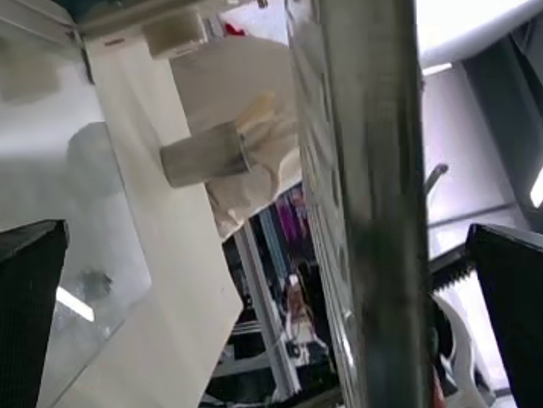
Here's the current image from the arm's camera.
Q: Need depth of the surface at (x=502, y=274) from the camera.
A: Along the camera's viewing axis, the surface at (x=502, y=274) is 0.095 m out.
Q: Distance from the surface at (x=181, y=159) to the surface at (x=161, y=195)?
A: Measured in 3D, the distance from the surface at (x=161, y=195) to the surface at (x=181, y=159) is 0.074 m.
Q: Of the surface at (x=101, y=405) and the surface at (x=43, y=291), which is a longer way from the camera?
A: Of the two, the surface at (x=101, y=405) and the surface at (x=43, y=291), the farther is the surface at (x=101, y=405).
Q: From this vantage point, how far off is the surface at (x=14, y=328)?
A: From the viewpoint of this photo, the surface at (x=14, y=328) is 0.075 m away.
